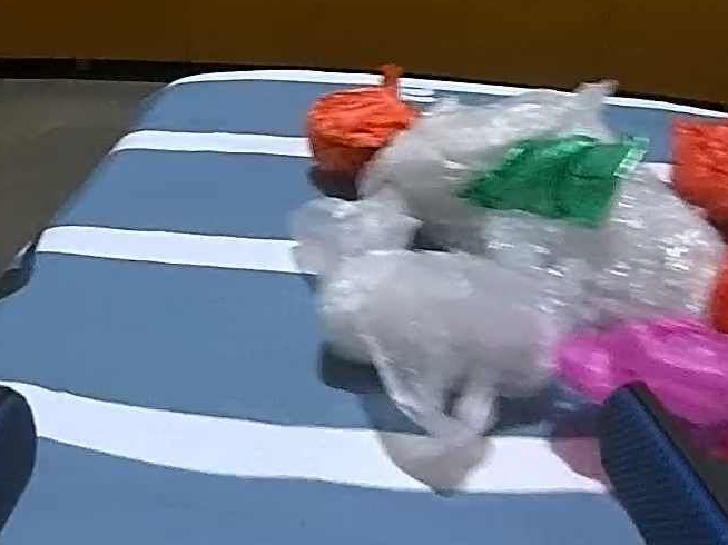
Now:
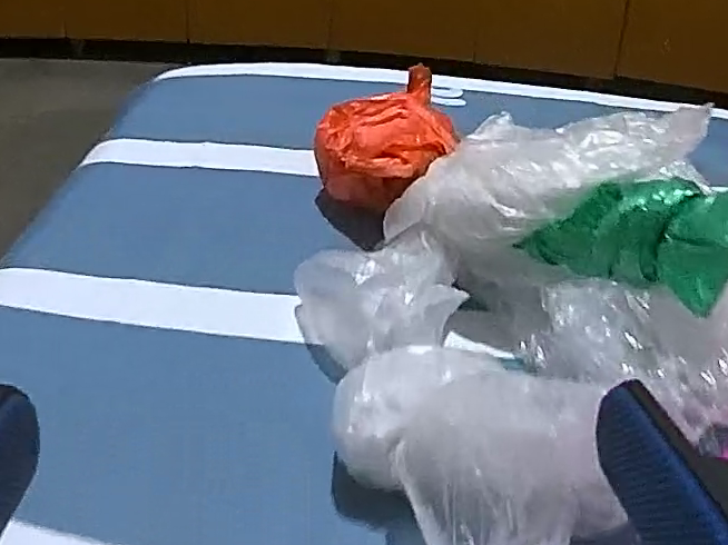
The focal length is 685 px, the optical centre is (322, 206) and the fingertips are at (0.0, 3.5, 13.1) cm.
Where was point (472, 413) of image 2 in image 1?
[414, 285]
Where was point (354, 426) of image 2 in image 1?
[331, 305]
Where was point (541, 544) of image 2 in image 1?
[474, 392]
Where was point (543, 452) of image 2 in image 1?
[467, 310]
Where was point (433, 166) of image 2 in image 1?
[396, 137]
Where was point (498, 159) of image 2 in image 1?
[443, 127]
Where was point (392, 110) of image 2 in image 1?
[367, 99]
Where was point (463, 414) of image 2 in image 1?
[408, 286]
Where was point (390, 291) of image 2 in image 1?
[360, 221]
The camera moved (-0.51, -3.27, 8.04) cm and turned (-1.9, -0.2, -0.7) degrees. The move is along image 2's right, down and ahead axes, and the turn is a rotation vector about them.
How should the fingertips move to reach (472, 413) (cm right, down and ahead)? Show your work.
In image 1: (414, 285)
Lens distortion: small
With the camera's turn undone = (414, 285) rotated by (1.9, 0.2, 0.7) degrees = (415, 263)
Parallax in y = 263 - 413 = -150 px
Pixels from centre = 263 - 206 = 57 px
Depth = (focal length × move down - pixels from centre × move ahead) / parallax = (685 × (-3.27) - 57 × 8.04) / (-150) = (-2239.95 - 458.28) / (-150) = -2698.23 / (-150) = 18.0 cm
Right of the camera ≈ 4.1 cm
Down from the camera ≈ 5.7 cm
From the fingertips = (right, down, depth) - fingertips = (4.1, 5.7, 18.0) - (0.0, 3.5, 13.1) = (4.1, 2.2, 4.9) cm
Would the fingertips close on that exact spot? no
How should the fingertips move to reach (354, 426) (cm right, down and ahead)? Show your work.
In image 1: (331, 305)
Lens distortion: small
With the camera's turn undone = (331, 305) rotated by (1.9, 0.2, 0.7) degrees = (332, 282)
Parallax in y = 282 - 426 = -144 px
Pixels from centre = 282 - 206 = 76 px
Depth = (focal length × move down - pixels from centre × move ahead) / parallax = (685 × (-3.27) - 76 × 8.04) / (-144) = (-2239.95 - 611.04) / (-144) = -2850.99 / (-144) = 19.8 cm
Right of the camera ≈ 1.0 cm
Down from the camera ≈ 6.6 cm
From the fingertips = (right, down, depth) - fingertips = (1.0, 6.6, 19.8) - (0.0, 3.5, 13.1) = (1.0, 3.1, 6.7) cm
Would the fingertips close on that exact spot? no
